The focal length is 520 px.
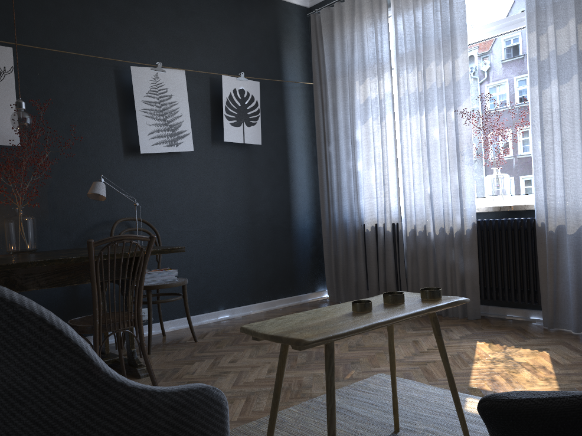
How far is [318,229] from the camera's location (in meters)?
5.31

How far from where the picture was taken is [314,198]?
528cm

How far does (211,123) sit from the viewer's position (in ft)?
14.8

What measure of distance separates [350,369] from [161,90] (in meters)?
2.60

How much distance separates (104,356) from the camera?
129 inches

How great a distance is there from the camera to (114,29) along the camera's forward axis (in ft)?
13.1

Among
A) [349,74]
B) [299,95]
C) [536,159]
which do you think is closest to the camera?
[536,159]

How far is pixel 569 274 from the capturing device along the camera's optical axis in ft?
11.0

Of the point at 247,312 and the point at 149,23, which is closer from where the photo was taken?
the point at 149,23

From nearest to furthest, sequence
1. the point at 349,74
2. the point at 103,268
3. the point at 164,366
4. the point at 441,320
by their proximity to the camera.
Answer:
the point at 103,268, the point at 164,366, the point at 441,320, the point at 349,74

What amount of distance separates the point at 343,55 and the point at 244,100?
1.01 meters

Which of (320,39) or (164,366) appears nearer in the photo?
(164,366)

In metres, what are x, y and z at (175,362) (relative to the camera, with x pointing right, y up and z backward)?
(-0.71, -0.89, -3.20)

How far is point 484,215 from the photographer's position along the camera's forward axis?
4.00 metres

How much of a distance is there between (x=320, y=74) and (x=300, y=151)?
2.48 ft

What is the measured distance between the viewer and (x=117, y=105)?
156 inches

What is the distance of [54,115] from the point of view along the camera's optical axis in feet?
12.0

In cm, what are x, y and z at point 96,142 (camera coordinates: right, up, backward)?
(-143, 56, -386)

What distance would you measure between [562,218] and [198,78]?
2999mm

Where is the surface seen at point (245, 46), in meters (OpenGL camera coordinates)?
(-0.41, 1.56, -4.79)

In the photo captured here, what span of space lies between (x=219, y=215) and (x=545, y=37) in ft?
9.12

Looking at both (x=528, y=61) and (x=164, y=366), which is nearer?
(x=164, y=366)

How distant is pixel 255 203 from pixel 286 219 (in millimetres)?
394
